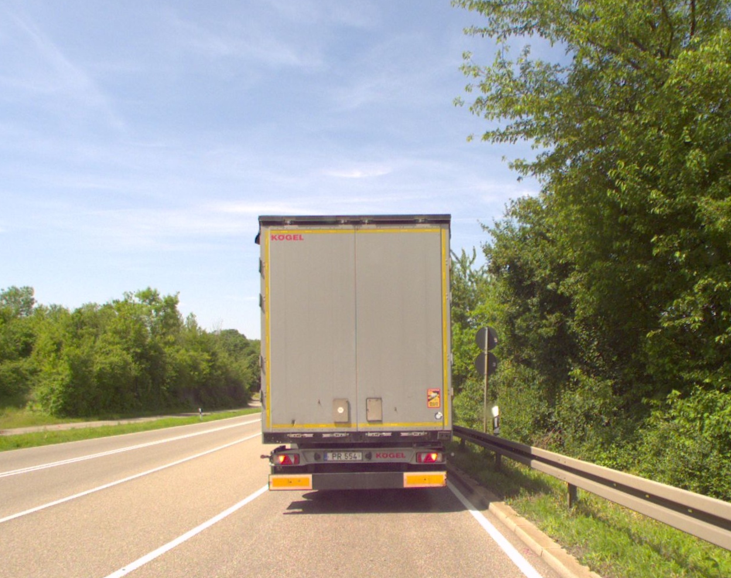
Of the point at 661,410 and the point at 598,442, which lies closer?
the point at 661,410

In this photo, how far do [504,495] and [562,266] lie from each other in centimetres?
746

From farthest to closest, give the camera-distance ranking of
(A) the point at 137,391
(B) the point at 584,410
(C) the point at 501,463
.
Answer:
(A) the point at 137,391 > (B) the point at 584,410 > (C) the point at 501,463

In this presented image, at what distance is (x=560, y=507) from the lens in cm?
647

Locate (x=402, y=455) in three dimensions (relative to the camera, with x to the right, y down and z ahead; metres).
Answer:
(0.51, 2.26, 7.53)

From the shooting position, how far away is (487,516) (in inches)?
269

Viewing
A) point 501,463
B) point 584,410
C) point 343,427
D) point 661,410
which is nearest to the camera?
point 343,427

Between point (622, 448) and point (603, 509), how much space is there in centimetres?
410

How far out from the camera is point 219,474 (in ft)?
37.4

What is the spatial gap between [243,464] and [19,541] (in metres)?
7.54

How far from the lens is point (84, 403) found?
4215cm

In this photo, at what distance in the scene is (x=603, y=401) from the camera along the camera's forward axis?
503 inches

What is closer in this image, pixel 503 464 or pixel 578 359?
pixel 503 464

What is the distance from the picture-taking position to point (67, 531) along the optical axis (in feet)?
20.9

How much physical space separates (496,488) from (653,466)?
256 cm

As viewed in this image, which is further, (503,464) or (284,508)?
(503,464)

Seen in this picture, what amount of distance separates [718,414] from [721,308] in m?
2.05

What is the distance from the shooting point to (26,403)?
150ft

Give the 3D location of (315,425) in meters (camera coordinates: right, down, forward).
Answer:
(-0.67, 1.81, 7.41)

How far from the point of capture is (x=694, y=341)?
10396 millimetres

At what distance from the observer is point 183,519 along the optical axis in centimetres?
695

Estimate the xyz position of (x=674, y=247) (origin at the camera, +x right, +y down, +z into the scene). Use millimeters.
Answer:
(4614, -557, 8679)

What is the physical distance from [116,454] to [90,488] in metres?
7.33
